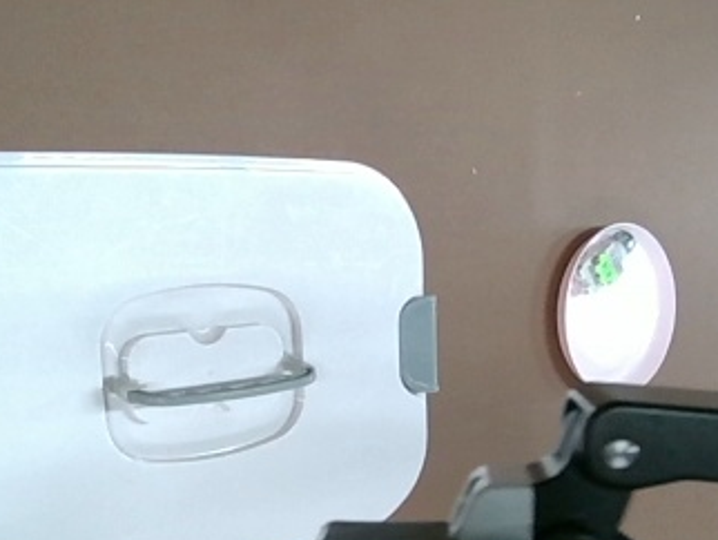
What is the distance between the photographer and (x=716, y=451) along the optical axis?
15.9cm

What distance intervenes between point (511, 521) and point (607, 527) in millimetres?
18

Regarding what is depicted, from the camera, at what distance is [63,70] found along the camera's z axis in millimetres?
594

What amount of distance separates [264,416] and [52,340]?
0.435 feet

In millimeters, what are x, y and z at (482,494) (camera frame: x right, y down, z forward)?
(24, 43, 161)

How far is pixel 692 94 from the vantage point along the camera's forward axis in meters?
1.025

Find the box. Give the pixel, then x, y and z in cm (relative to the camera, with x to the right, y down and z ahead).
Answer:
(146, 375), at (-11.5, 5.8, 46.3)

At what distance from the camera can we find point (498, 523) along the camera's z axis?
0.524 feet

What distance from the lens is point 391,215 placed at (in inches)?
22.18

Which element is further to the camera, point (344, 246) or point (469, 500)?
point (344, 246)

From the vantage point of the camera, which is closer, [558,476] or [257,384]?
[558,476]

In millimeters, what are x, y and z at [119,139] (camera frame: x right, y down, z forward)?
(-168, -90, 616)

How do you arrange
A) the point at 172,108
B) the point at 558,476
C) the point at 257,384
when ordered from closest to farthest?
the point at 558,476 → the point at 257,384 → the point at 172,108

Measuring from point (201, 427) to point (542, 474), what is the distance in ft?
1.129

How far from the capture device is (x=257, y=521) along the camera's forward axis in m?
0.504

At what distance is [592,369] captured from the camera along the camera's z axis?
917 mm

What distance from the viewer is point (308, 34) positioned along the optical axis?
712 mm

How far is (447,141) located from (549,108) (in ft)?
0.474
